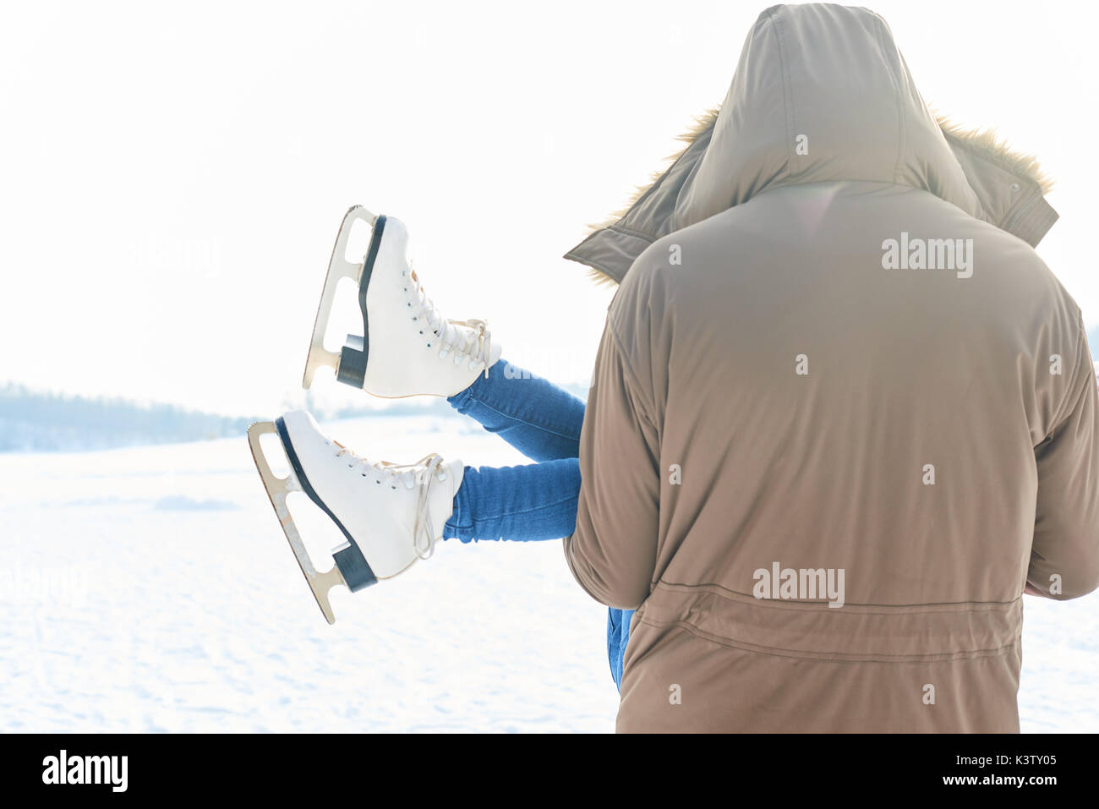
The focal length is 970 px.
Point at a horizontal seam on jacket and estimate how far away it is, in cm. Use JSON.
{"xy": [824, 656], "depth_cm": 103.3}
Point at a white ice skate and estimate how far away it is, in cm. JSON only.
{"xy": [356, 505], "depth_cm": 137.6}
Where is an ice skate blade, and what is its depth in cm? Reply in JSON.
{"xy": [288, 522], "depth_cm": 138.6}
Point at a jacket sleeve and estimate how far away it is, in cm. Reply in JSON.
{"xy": [615, 485], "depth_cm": 111.3}
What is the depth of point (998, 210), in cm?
124.7
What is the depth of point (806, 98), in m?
1.09
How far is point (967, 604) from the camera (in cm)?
104.3
